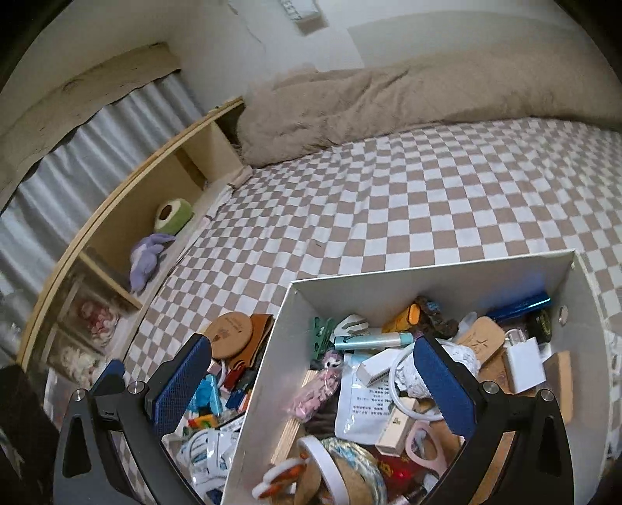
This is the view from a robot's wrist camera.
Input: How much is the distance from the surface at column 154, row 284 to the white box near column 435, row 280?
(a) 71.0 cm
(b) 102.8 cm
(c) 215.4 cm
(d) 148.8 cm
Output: a
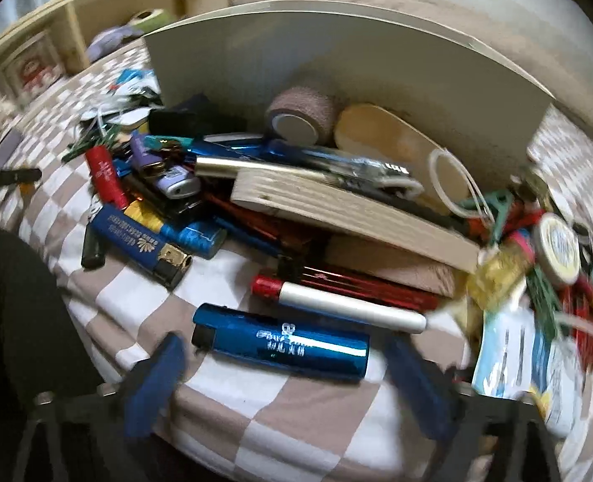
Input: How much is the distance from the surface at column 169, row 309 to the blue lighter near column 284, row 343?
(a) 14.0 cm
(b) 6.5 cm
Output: b
